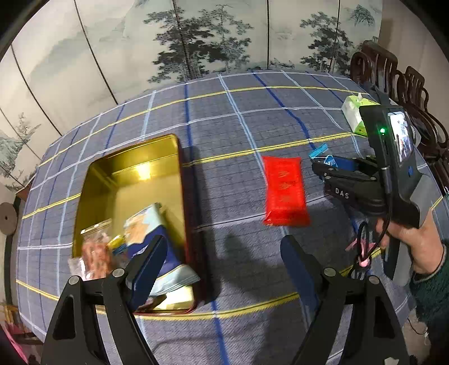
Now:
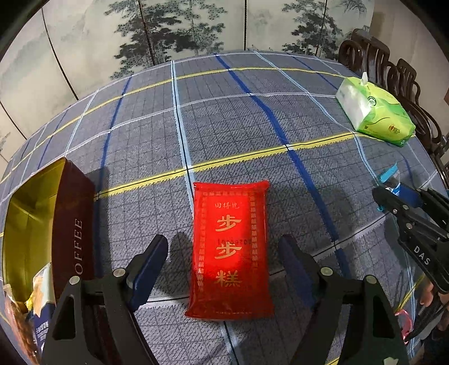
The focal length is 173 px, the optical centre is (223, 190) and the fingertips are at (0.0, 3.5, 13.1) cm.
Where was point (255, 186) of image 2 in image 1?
[297, 158]
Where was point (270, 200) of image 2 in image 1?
[302, 167]
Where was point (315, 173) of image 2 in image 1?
[324, 155]
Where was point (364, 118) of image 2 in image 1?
[358, 124]
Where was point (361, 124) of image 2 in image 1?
[356, 128]
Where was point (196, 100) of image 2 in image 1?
[251, 109]
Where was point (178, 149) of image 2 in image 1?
[247, 138]
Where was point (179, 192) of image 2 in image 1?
[252, 161]
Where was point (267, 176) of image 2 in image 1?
[299, 155]
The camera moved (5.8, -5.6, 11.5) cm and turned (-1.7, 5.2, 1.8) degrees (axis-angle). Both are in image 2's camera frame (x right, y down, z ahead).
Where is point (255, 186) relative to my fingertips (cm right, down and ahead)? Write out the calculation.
In image 1: (297, 158)
Lens distortion: too large to triangulate
Depth ~ 13.6 cm
Right of the camera = (x - centre x) * depth / focal length = (255 - 223) * 13.6 / 173 = 2.5 cm
Down from the camera = (y - centre y) * depth / focal length = (186 - 190) * 13.6 / 173 = -0.3 cm
Offset = (right, down, depth) - fingertips = (2.5, -0.3, 13.6) - (0.0, 3.5, 13.1) = (2.5, -3.8, 0.5) cm
Is that point where the fingertips would close? no
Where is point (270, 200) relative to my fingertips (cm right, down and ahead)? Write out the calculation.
In image 1: (302, 167)
Lens distortion: too large to triangulate
Depth ~ 14.1 cm
Right of the camera = (x - centre x) * depth / focal length = (270 - 223) * 14.1 / 173 = 3.8 cm
Down from the camera = (y - centre y) * depth / focal length = (200 - 190) * 14.1 / 173 = 0.8 cm
Offset = (right, down, depth) - fingertips = (3.8, 0.8, 14.1) - (0.0, 3.5, 13.1) = (3.8, -2.7, 1.0) cm
Is that point where the fingertips would close? no
